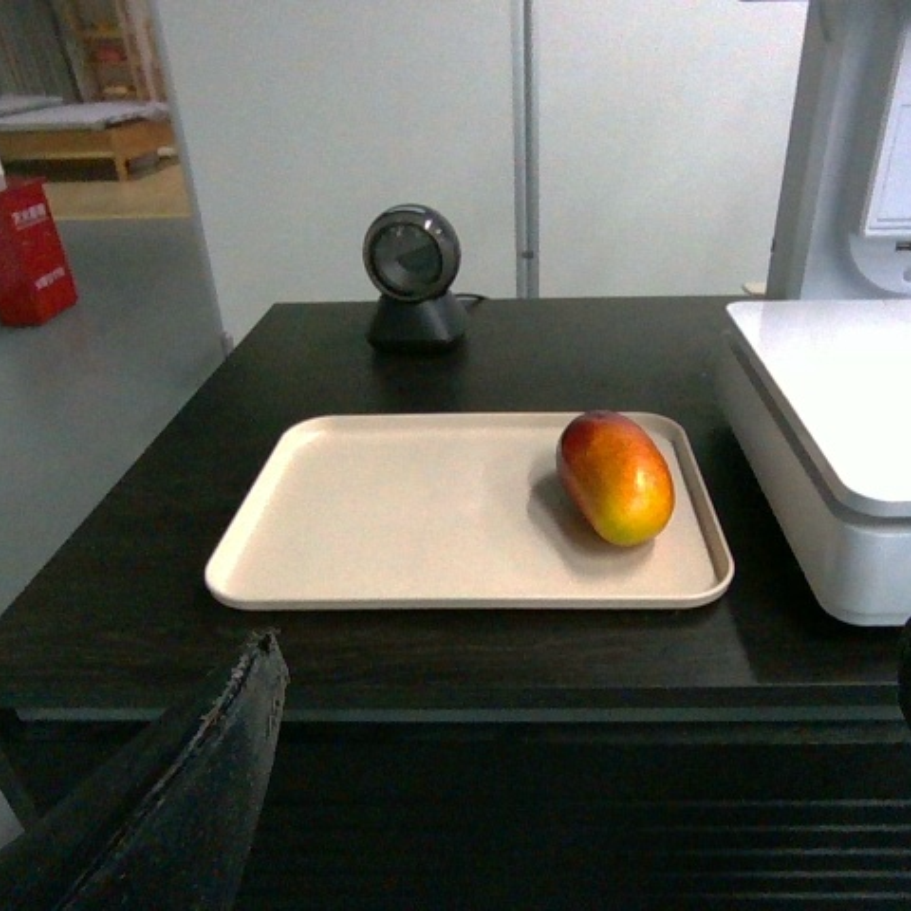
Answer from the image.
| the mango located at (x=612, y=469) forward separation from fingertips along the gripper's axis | 30.7 centimeters |
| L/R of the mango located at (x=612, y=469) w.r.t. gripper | Right |
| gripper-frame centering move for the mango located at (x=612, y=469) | Right: 4.6 centimeters / down: 15.6 centimeters |
